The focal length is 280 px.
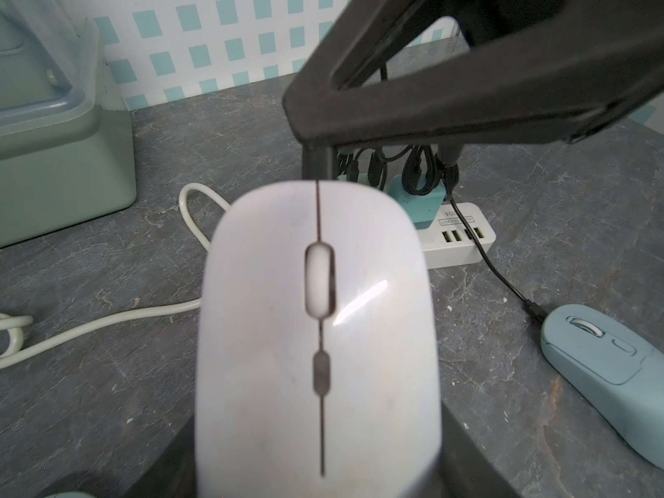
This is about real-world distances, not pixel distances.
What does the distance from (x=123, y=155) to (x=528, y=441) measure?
418 millimetres

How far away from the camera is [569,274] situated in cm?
27.7

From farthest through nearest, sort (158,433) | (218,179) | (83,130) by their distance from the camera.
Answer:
(218,179)
(83,130)
(158,433)

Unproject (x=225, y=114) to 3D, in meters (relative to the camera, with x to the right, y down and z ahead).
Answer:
(-0.163, -0.193, 0.415)

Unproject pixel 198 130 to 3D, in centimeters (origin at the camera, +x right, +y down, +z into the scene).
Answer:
(-19.2, -16.0, 38.9)

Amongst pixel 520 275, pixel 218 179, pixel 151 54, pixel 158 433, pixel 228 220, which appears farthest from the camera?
pixel 151 54

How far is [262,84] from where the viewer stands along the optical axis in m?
0.478

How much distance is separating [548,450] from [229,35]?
24.43 inches

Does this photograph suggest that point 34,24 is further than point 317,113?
Yes

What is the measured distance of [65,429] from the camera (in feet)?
0.609

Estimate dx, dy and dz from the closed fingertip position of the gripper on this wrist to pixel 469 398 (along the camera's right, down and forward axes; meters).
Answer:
(0.104, 0.054, 0.114)

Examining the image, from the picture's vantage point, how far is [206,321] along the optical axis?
5.8cm

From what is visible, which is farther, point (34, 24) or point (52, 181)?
point (52, 181)

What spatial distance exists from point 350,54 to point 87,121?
24.5cm

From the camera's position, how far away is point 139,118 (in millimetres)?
402

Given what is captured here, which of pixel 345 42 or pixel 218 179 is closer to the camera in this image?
pixel 345 42

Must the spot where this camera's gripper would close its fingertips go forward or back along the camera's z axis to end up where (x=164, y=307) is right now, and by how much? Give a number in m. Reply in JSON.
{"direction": "forward", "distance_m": 0.135}

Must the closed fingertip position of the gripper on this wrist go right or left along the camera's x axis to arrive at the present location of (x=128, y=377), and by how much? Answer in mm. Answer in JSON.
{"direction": "left", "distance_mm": 150}

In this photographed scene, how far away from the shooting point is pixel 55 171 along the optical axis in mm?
222

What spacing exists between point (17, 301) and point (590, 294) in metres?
0.513

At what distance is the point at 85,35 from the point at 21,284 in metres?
0.236

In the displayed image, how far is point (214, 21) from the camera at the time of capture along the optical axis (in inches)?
16.99

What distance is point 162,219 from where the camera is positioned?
29.1 cm

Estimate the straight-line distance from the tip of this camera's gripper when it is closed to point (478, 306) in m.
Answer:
0.205

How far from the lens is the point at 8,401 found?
0.632 feet

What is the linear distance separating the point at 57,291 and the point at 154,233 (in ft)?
0.298

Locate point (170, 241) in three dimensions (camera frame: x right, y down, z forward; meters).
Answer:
(-0.165, -0.008, 0.276)
